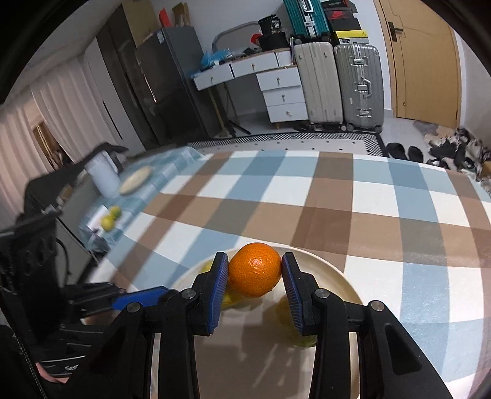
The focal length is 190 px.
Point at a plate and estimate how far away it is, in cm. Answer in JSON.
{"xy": [334, 276], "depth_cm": 14.3}
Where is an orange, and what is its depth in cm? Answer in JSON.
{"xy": [255, 270], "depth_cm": 11.4}
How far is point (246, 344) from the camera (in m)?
0.138
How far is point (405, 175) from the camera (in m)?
0.226
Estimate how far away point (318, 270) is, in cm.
15.5
